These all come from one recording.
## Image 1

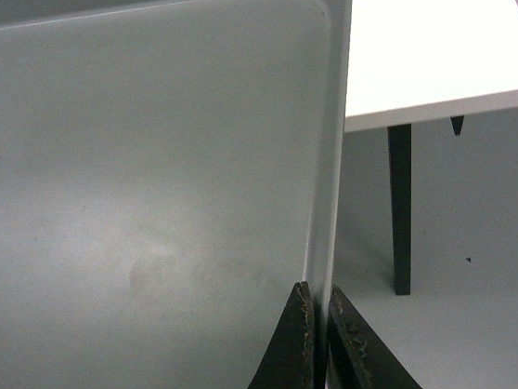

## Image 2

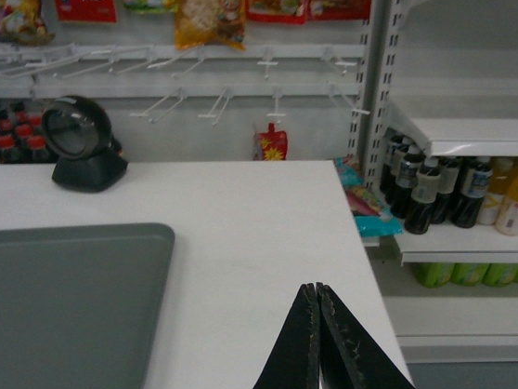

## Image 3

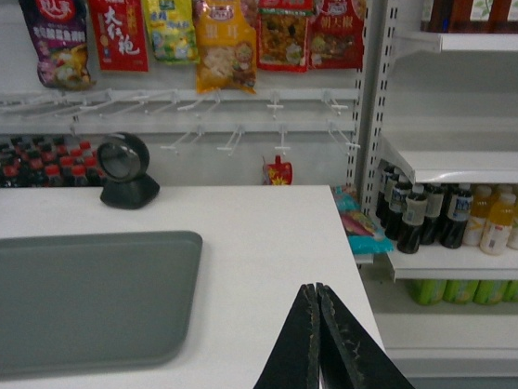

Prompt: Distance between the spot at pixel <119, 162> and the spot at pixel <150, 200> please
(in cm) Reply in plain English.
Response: It comes to 9.1 cm.

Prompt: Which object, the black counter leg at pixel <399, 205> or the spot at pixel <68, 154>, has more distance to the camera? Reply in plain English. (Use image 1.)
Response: The black counter leg at pixel <399, 205> is deeper.

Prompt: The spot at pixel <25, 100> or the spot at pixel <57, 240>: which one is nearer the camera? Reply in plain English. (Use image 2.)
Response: The spot at pixel <57, 240> is nearer the lens.

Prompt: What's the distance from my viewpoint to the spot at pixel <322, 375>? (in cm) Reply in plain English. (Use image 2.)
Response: Somewhere near 8.8 cm.

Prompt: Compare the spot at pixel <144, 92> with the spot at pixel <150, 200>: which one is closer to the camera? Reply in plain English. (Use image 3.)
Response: The spot at pixel <150, 200> is closest.

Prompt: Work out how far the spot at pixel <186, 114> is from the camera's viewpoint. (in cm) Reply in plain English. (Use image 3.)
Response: 117.0 cm, roughly.

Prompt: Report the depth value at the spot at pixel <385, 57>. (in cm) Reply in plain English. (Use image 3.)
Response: Somewhere near 109.1 cm.

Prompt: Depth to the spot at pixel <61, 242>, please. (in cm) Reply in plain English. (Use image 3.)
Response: 59.6 cm from the camera.

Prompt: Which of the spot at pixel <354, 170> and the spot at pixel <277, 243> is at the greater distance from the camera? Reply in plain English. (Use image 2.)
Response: The spot at pixel <354, 170> is farther.

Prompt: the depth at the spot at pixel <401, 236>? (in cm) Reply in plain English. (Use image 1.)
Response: Estimated at 76.4 cm.

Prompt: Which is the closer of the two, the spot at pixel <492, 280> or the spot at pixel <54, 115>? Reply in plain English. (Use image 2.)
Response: The spot at pixel <54, 115>, I think.

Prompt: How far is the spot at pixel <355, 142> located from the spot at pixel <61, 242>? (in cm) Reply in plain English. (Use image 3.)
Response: 89.9 cm or so.

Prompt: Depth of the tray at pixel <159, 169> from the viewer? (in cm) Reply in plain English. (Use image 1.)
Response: About 13.5 cm.

